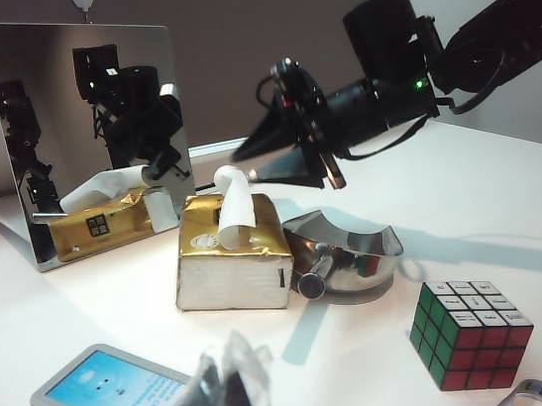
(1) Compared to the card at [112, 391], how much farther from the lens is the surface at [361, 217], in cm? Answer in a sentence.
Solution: Relative to the camera, the surface at [361, 217] is deeper than the card at [112, 391] by 30.1cm.
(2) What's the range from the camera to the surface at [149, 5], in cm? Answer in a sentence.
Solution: In camera coordinates, the surface at [149, 5] has a depth of 64.4cm.
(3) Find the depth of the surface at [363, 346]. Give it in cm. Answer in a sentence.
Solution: The distance between the camera and the surface at [363, 346] comes out to 37.0cm.
